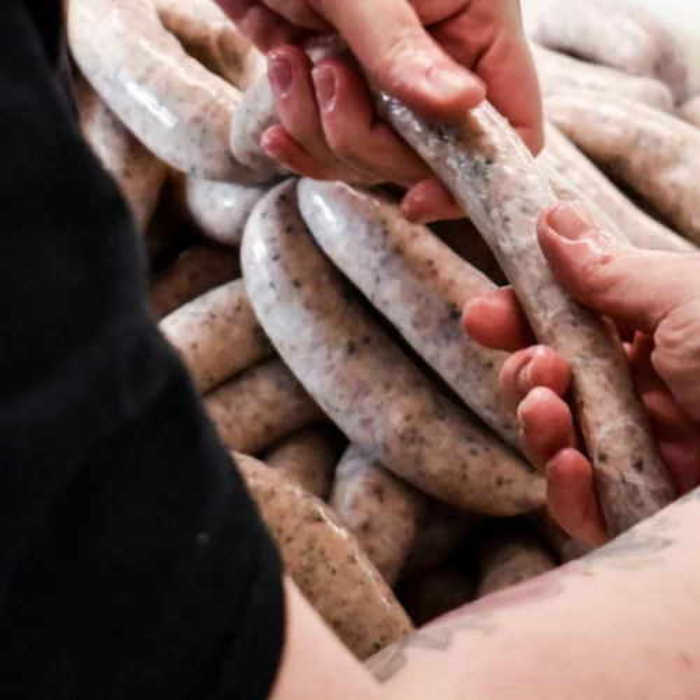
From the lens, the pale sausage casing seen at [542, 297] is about 53.7 cm away.
